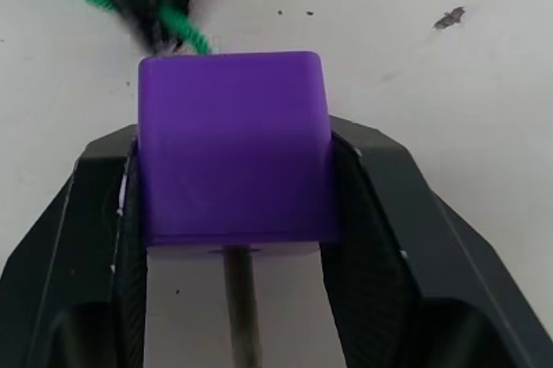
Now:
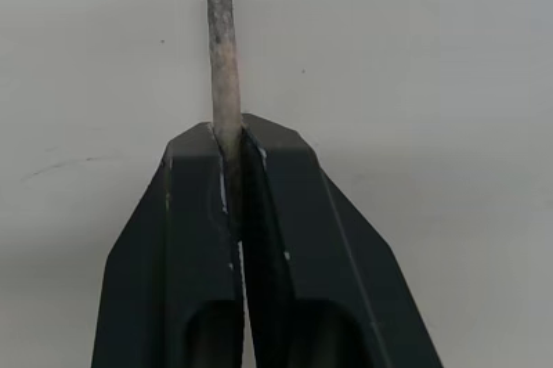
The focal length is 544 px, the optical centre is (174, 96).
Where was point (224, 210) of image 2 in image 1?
on the gripper
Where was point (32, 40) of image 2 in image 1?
hidden
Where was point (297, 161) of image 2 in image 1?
on the gripper
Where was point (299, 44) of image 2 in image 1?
hidden
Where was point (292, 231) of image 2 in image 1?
on the gripper
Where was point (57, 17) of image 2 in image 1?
hidden
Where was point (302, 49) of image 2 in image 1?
hidden
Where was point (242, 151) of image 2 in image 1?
on the gripper
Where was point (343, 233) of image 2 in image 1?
on the gripper
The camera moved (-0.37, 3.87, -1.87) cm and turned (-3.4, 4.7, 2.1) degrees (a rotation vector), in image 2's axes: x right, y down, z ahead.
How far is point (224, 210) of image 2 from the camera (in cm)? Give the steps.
In image 1: it moves with the camera, so can't triangulate
Depth ≈ 6.9 cm
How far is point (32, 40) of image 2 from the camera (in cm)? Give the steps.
In image 1: hidden, so can't triangulate
Depth ≈ 11.7 cm
